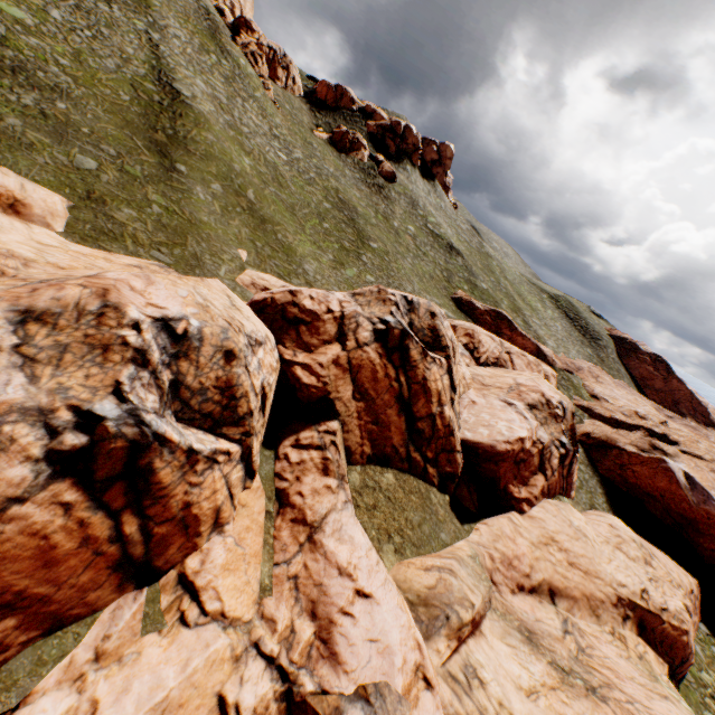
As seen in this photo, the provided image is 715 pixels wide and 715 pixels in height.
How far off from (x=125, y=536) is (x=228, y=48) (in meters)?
56.6

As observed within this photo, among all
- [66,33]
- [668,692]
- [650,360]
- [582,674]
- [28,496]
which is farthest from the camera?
[650,360]

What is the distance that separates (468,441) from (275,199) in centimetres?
2779

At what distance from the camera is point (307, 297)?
69.2 ft

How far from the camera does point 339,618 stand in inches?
536

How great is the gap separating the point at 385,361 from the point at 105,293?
14380 mm

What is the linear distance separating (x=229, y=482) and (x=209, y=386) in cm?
410

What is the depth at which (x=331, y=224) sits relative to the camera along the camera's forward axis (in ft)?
128

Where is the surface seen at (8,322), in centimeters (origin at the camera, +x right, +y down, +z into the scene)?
(-974, -97, 1002)

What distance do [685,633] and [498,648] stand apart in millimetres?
14800

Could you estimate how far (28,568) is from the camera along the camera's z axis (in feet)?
30.2

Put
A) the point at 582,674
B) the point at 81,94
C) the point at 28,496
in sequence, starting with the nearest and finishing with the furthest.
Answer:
the point at 28,496 < the point at 582,674 < the point at 81,94

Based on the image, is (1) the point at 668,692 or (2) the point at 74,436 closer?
(2) the point at 74,436

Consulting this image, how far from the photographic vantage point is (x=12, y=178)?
55.5 ft

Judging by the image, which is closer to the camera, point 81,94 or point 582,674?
point 582,674

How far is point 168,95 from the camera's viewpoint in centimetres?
3113

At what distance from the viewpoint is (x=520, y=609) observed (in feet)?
64.3

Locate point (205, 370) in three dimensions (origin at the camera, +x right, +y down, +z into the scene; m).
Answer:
(-5.66, 0.50, 13.35)

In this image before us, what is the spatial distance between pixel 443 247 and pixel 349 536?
161 feet

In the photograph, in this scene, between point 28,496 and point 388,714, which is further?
point 388,714

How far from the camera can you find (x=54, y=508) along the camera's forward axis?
9.34 meters

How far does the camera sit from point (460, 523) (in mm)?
22390

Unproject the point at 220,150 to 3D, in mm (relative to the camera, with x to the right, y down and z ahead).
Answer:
(-11900, -18080, 31285)
